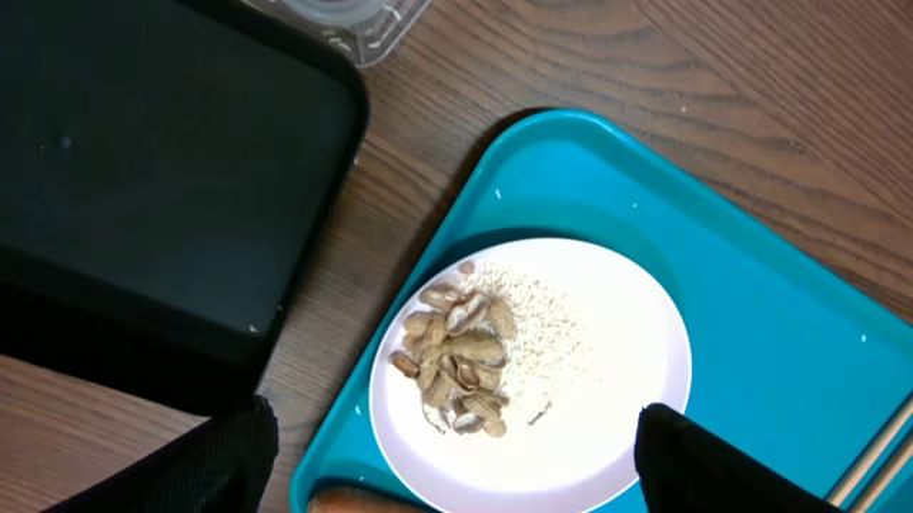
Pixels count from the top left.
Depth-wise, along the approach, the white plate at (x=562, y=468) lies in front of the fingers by 13.7 centimeters.
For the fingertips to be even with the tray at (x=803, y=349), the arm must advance 17.1 centimeters.
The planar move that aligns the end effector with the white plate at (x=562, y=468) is 6.8 centimeters right and 18.0 centimeters down.
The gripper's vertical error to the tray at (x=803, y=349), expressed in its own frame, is 11.2 centimeters down.
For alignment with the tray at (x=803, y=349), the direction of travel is right.
